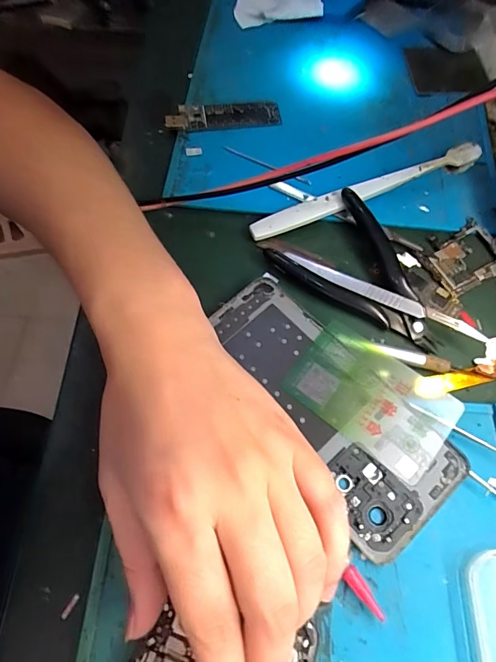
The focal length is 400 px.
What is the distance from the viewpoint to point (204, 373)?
0.178 meters

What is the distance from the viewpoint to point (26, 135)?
0.237 meters

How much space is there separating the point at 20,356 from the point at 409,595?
3.900 ft

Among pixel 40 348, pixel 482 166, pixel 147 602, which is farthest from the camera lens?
pixel 40 348

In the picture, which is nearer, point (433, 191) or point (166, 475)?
point (166, 475)

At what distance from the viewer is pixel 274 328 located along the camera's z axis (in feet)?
0.788

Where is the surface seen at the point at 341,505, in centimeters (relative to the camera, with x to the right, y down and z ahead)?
(3.9, 7.2, 16.5)

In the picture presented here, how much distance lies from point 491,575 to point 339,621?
0.076 meters

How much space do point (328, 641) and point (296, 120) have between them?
1.153ft

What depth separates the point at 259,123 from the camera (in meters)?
0.322

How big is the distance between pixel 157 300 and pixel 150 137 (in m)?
0.181

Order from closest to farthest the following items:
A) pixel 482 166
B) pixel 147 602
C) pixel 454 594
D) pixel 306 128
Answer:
pixel 147 602 < pixel 454 594 < pixel 482 166 < pixel 306 128

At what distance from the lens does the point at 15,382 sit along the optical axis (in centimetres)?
113.3

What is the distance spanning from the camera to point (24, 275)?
1106mm

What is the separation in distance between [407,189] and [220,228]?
13.9 cm

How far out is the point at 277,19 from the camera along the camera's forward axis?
377 millimetres

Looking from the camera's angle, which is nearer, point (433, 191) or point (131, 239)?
point (131, 239)

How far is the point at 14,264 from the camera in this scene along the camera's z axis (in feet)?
3.679

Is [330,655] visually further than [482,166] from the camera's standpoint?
No

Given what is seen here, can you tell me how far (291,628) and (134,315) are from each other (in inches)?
5.42

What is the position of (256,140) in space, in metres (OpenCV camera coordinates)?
(0.007, -0.159, 0.334)

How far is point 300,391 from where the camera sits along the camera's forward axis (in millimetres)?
225

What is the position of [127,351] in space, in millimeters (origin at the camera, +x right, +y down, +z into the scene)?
(-54, 9, 178)
